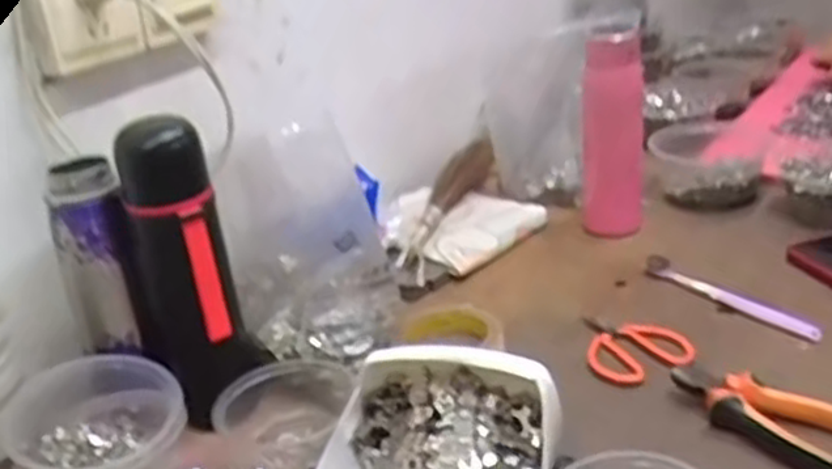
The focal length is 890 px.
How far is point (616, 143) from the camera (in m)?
0.917
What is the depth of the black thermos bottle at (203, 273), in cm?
68.6
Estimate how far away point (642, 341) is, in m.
0.747
